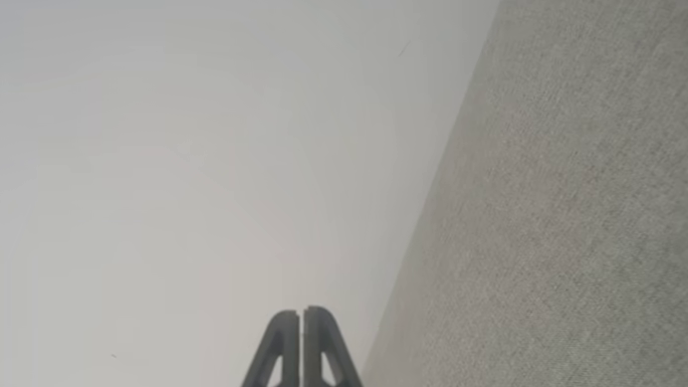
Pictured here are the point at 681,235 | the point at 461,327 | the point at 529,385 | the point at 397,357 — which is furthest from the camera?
the point at 397,357

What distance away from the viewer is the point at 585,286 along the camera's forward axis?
206mm

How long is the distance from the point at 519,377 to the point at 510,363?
0.42 inches

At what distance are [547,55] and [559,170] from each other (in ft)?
0.228

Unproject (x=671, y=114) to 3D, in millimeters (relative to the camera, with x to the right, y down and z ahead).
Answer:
(112, -27, 182)

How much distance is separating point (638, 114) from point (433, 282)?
0.199 meters

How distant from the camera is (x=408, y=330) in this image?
402 mm

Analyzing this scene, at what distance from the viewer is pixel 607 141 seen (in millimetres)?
211

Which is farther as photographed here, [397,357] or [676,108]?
[397,357]

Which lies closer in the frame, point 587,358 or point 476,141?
point 587,358

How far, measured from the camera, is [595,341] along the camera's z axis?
196 mm

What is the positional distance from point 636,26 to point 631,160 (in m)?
0.055

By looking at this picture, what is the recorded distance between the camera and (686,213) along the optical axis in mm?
169

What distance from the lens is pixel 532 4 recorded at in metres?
0.304

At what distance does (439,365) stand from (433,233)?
10.4 cm

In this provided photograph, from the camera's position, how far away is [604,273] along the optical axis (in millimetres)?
198

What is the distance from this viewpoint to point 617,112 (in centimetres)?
20.9

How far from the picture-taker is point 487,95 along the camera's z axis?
345mm

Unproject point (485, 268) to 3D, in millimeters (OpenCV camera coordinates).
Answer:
(81, 44, 289)

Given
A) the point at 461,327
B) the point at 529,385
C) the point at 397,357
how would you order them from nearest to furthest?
the point at 529,385
the point at 461,327
the point at 397,357

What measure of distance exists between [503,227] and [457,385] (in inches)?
3.92

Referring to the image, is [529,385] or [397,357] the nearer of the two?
[529,385]

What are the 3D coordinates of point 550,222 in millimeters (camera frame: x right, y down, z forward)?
(95, 14, 238)
